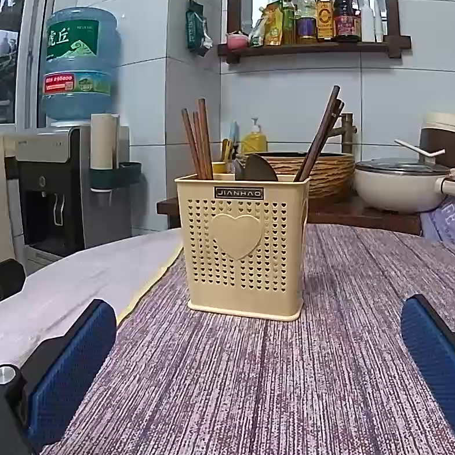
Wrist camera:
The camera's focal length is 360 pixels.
- How much is the width of the cream perforated utensil holder at <241, 229> (millimetres)? A rough figure will do.
= 131
- Can you measure the cream perforated utensil holder at <241, 229> to the purple striped cloth at <219, 436> (millimetres)? A rough figure will do.
= 210
- which of the cream perforated utensil holder at <241, 229> and the purple striped cloth at <219, 436> does the camera see from farther away
= cream perforated utensil holder
